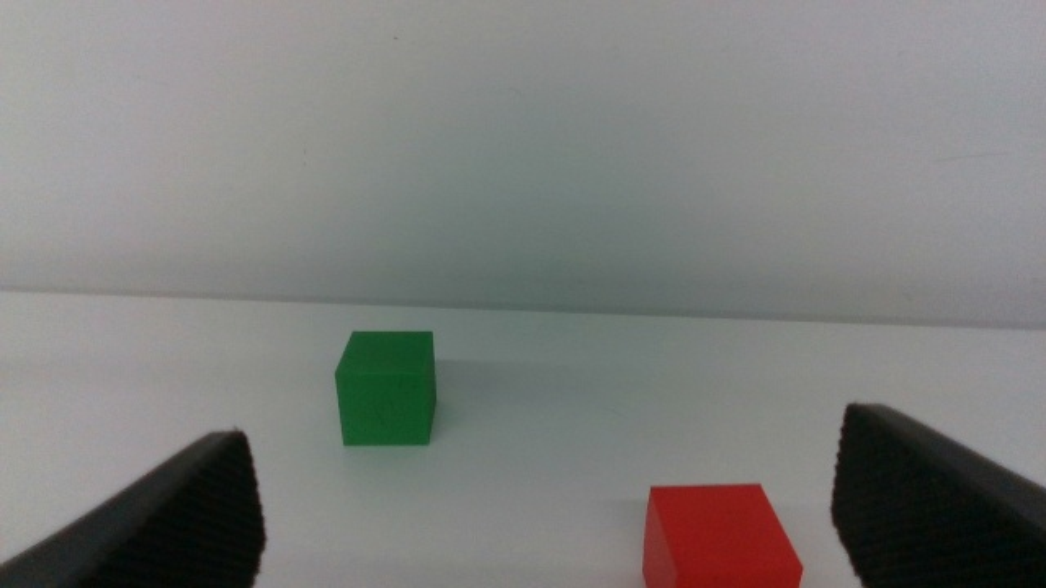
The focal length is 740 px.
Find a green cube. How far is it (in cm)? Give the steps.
Pixel: (386, 366)
Opposite edges: (385, 332), (385, 445)
Span in the image = 445 - 332 = 113 px
Actual span ≈ 6.7 cm
Depth = focal length × actual span / span in the image = 740 × 6.7 / 113 = 43.9 cm
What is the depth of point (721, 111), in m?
0.605
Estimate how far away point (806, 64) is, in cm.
58.7
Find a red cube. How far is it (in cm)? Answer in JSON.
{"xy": [716, 544], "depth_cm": 29.2}
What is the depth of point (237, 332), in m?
0.569
